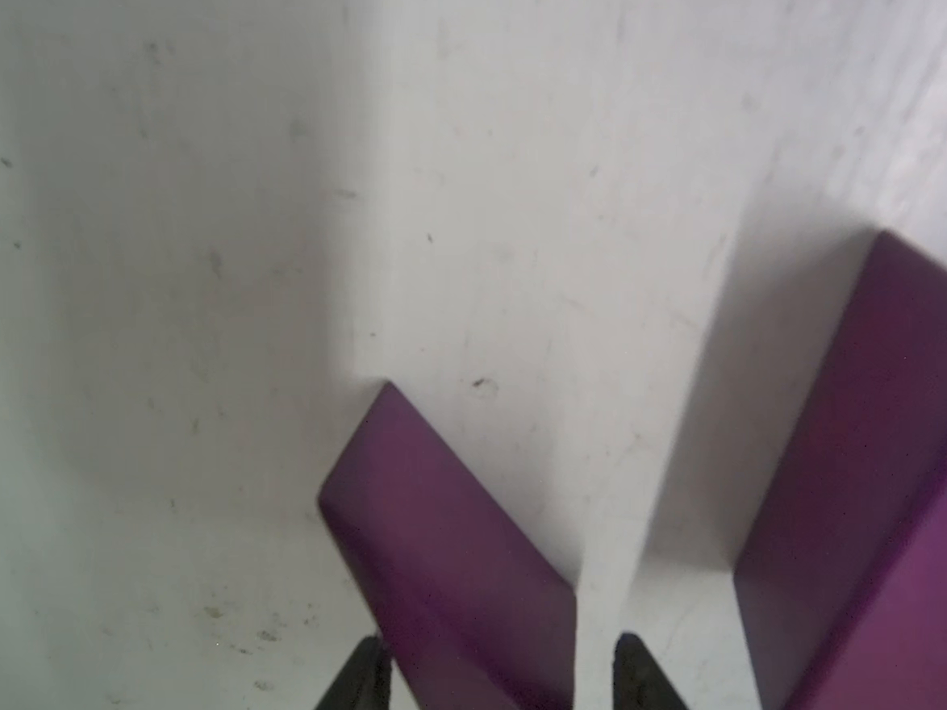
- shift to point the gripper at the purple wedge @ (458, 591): 0.7 centimeters left, then 1.9 centimeters up
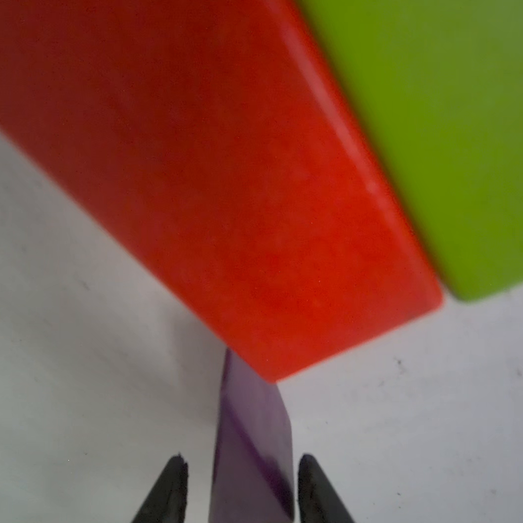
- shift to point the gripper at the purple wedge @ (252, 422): 0.2 centimeters right, then 2.1 centimeters up
